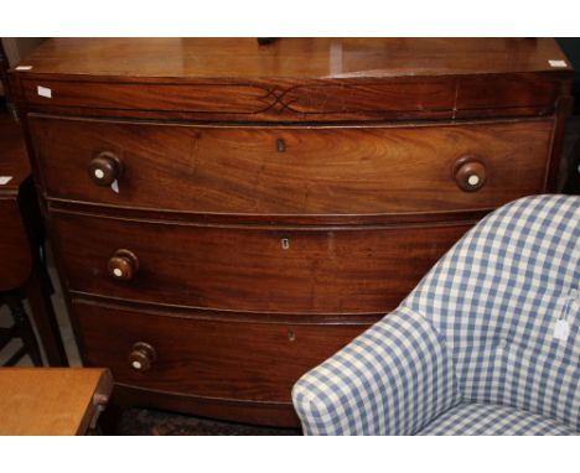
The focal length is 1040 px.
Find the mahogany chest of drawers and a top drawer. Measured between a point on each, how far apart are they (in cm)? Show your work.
Mahogany chest of drawers: pixel (269, 192), depth ≈ 194.8 cm
Top drawer: pixel (290, 165), depth ≈ 191.5 cm
Offset in the image plane ≈ 6.3 cm
Depth offset = 194.8 − 191.5 = 3.3 cm
Straight-line distance = √(offset in the image plane² + depth offset²) = √(6.3² + 3.3²) = 7.1 cm
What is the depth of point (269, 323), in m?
2.106
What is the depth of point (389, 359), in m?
1.768
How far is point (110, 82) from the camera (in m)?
1.875
